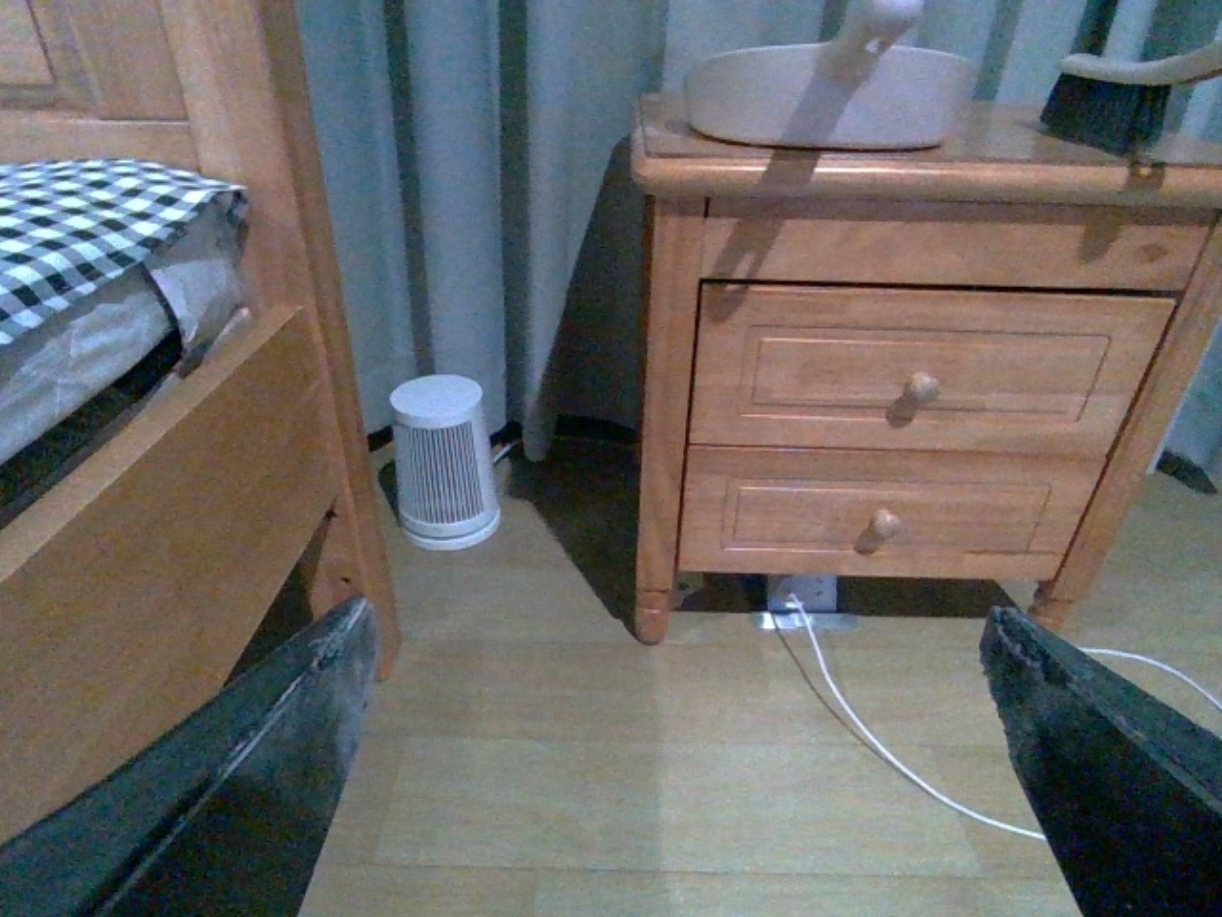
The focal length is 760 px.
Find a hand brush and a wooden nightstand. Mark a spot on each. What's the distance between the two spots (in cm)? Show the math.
Hand brush: at (1104, 104), depth: about 61.4 cm
Wooden nightstand: at (923, 358), depth: about 65.4 cm
Difference across the image: about 24.1 cm
Depth difference = 65.4 - 61.4 = 4.0 cm
Straight-line distance = sqrt(difference across the image^2 + depth difference^2) = sqrt(24.1^2 + 4.0^2) = 24.4 cm
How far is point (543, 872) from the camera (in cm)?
64.0
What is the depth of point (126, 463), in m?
0.369
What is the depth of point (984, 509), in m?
0.739
